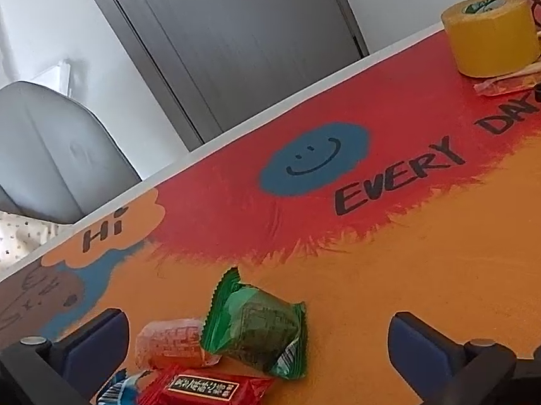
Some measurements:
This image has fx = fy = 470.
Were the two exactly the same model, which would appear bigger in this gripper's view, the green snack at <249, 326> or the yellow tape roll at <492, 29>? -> The green snack
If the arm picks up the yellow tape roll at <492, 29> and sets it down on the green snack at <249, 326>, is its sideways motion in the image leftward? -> Yes
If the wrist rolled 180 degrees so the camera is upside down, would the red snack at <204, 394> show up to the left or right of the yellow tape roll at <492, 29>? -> Right
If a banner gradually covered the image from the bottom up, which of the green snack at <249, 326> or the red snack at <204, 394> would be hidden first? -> The red snack
